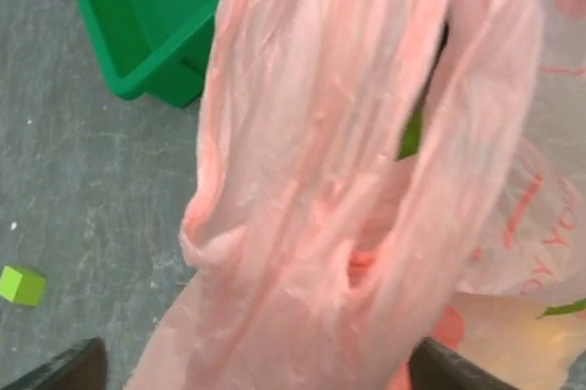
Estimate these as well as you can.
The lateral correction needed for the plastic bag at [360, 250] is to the right.
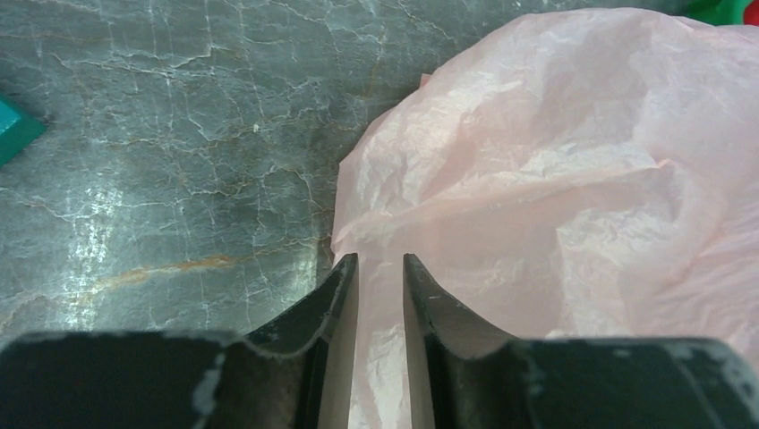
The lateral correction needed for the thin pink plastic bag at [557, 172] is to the right.
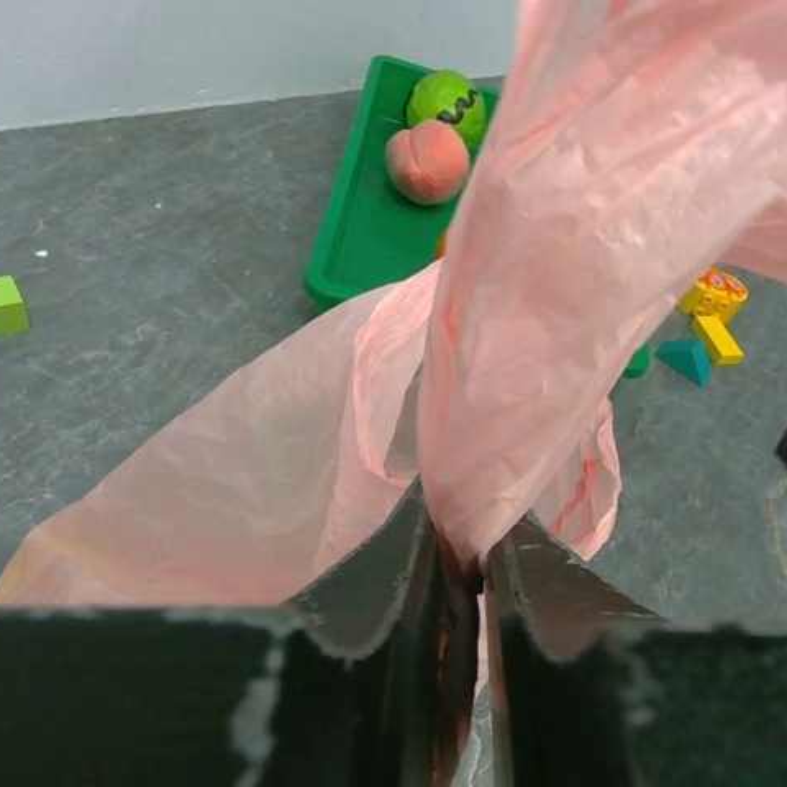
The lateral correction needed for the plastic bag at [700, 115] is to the right.
